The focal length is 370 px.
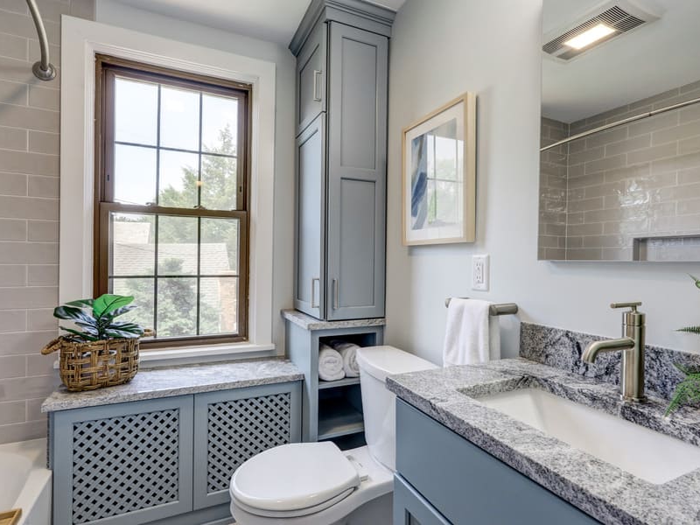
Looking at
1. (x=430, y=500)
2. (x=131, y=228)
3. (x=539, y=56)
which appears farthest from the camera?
(x=131, y=228)

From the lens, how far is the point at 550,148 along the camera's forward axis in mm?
1076

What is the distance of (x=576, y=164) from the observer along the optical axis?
102cm

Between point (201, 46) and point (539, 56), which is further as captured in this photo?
point (201, 46)

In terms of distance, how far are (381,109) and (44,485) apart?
2.12 m

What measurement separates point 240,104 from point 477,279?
170cm

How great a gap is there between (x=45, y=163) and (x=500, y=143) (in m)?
1.98

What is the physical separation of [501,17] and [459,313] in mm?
1003

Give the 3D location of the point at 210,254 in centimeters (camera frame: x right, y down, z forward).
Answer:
(-79, -5, 211)

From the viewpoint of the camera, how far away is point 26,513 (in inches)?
48.7

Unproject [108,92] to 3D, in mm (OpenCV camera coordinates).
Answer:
(-1231, -869, 1911)

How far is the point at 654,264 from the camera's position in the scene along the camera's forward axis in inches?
33.9

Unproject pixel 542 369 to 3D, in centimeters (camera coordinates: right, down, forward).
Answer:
(53, 30, 104)

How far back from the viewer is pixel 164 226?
6.59ft

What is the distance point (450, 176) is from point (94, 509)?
1.95 m

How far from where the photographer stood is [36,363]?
173cm

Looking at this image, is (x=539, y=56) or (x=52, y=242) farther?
(x=52, y=242)

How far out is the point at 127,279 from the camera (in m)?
1.95

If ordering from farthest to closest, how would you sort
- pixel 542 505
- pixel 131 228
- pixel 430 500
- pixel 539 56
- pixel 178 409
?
pixel 131 228 > pixel 178 409 > pixel 539 56 > pixel 430 500 > pixel 542 505

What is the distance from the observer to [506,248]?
4.05 feet

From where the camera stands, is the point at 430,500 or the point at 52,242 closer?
the point at 430,500

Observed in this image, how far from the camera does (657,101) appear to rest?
0.85m

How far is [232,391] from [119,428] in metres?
0.46
